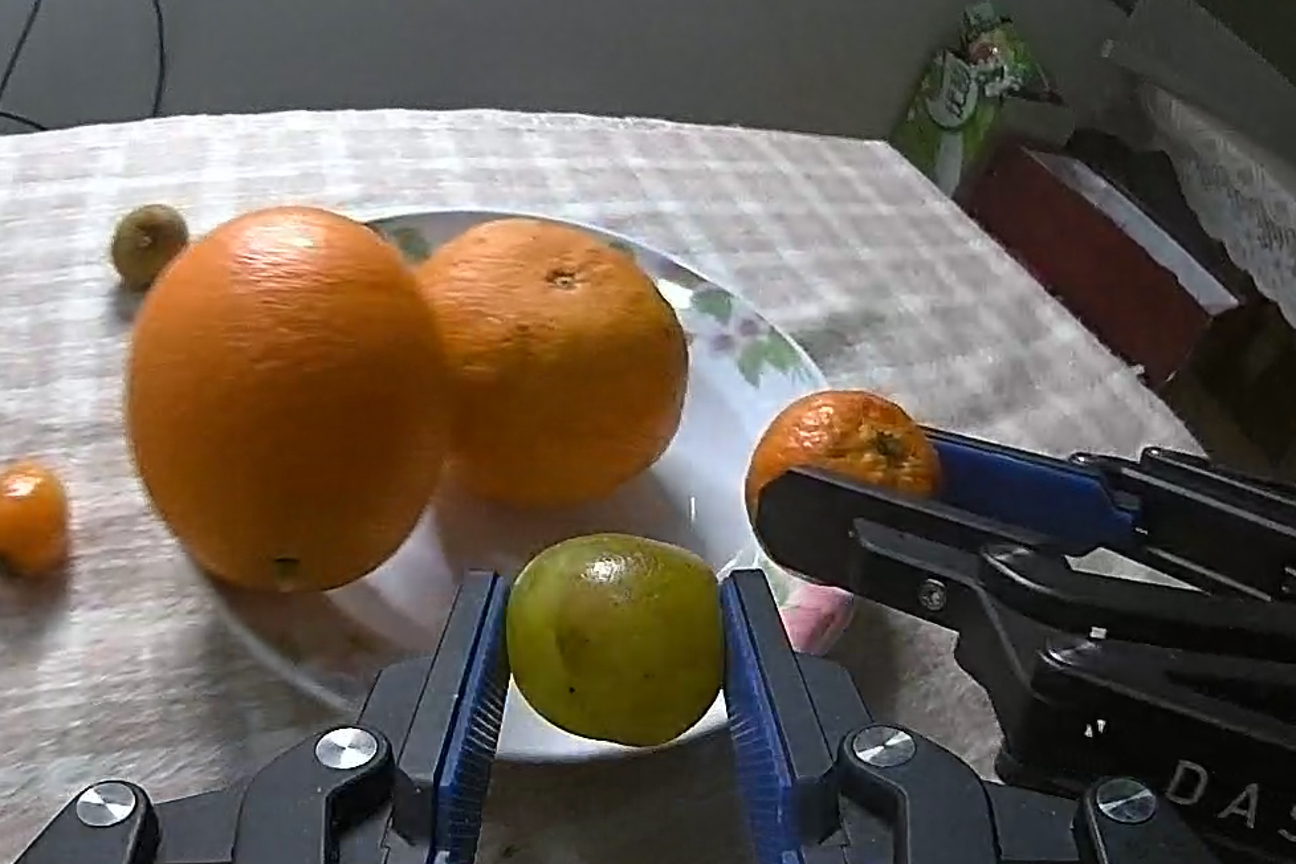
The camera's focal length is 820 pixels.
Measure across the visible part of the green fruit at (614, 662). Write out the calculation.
True size ≈ 3.0 cm
Endpoints: (614, 533), (614, 744)
Size in pixels = 744 − 533 = 211 px
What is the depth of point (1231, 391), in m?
1.056
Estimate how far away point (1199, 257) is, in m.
0.841
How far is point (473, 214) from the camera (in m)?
0.258
